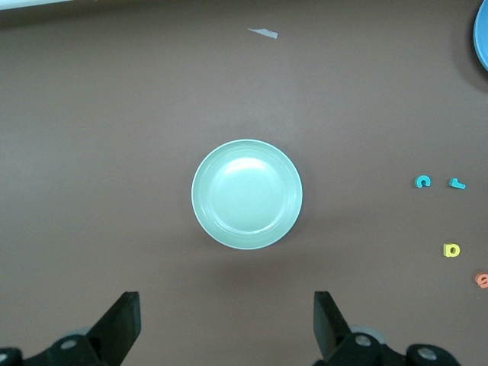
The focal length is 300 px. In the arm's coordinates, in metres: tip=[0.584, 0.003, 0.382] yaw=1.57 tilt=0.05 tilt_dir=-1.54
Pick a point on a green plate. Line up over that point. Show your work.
Green plate: pixel (246, 188)
Going straight down, the gripper lands at: (251, 201)
Offset right in the image ≈ -0.008 m
Offset up in the image ≈ 0.023 m
Image right, in the arm's axes = (cos(yaw), sin(yaw)) = (cos(1.57), sin(1.57)) = (0.001, 1.000)
Image up, in the arm's axes = (-sin(yaw), cos(yaw)) = (-1.000, 0.001)
Move = offset right · image right + offset up · image up = -0.008 · (0.001, 1.000) + 0.023 · (-1.000, 0.001) = (-0.023, -0.008) m
New position = tip + move = (0.584, 0.003) + (-0.023, -0.008) = (0.561, -0.005) m
Distance to move = √((-0.023)² + (-0.008)²) = 0.024 m
Already lined up (within 0.02 m)? 0.024 ≥ 0.02, so no
